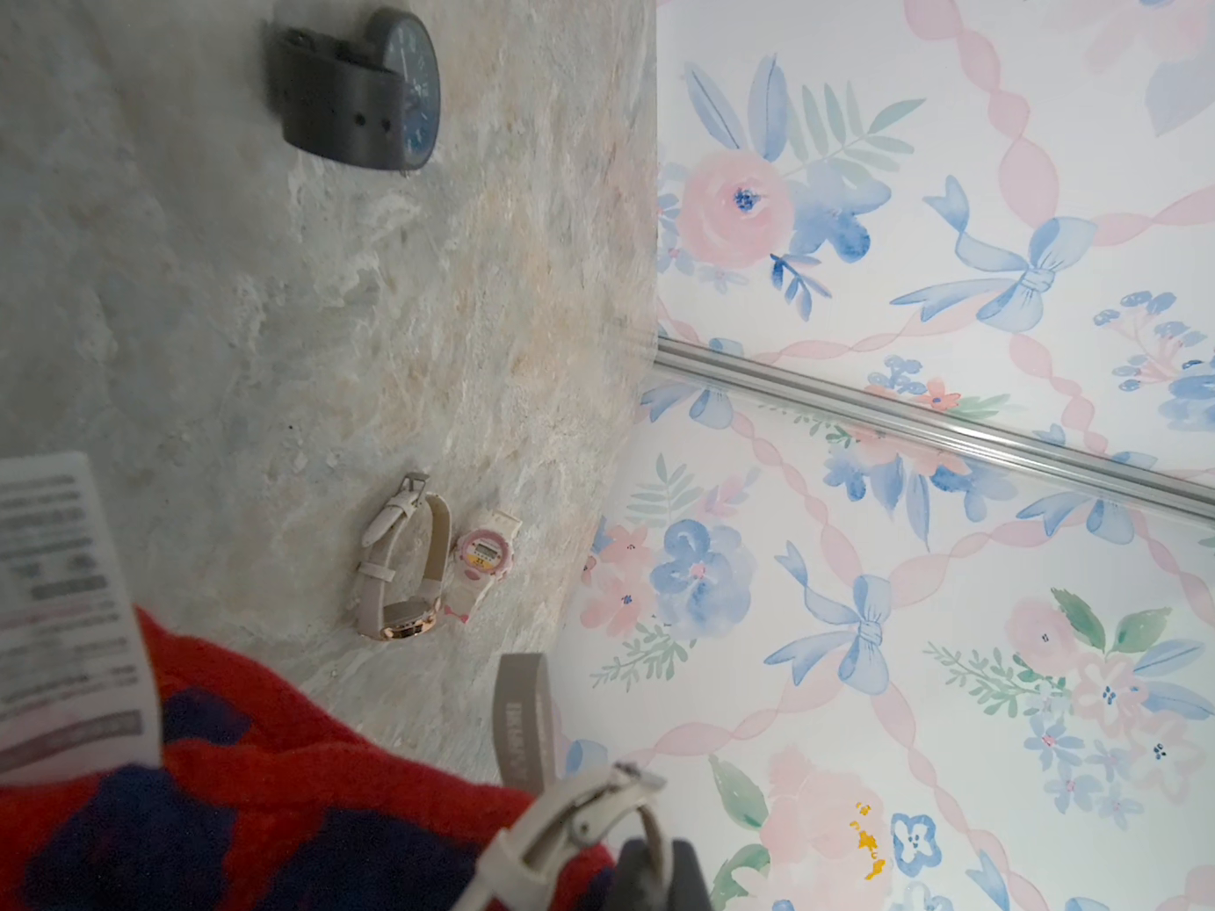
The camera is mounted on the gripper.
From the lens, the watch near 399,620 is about 26.1 cm away.
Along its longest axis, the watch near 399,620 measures 7.0 cm.
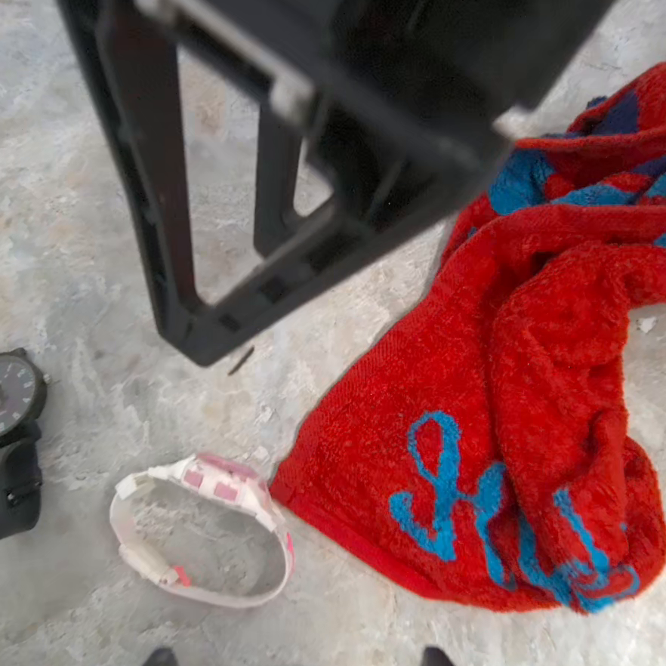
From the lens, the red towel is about 19.3 cm away.
